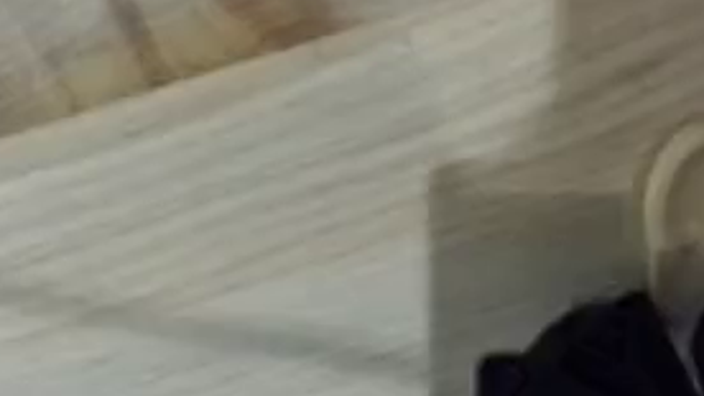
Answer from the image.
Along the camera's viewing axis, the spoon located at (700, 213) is 19.2cm out.
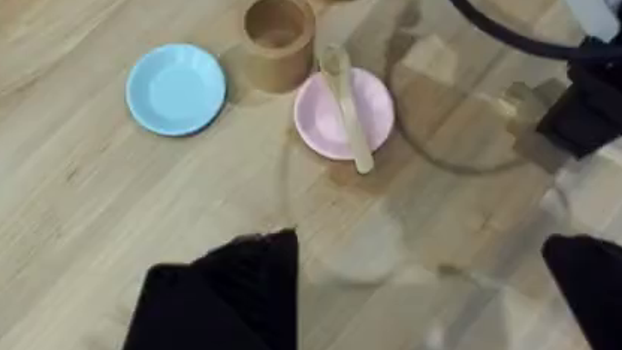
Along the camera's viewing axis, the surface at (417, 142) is 44.0cm out.
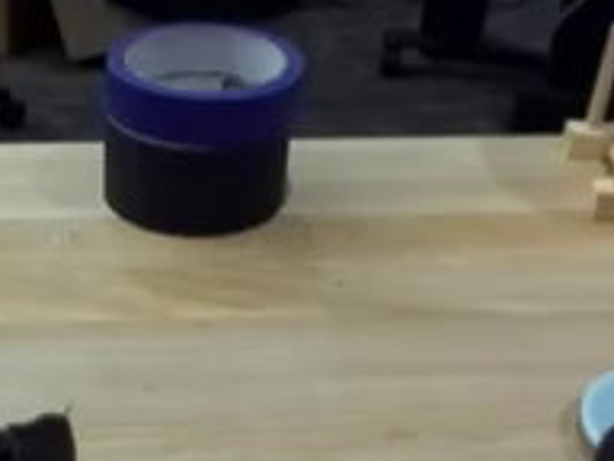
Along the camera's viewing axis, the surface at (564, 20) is 161.1cm out.
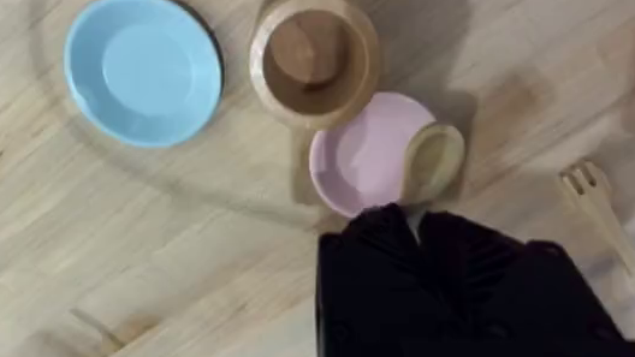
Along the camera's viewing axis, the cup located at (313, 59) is 23.3cm out.
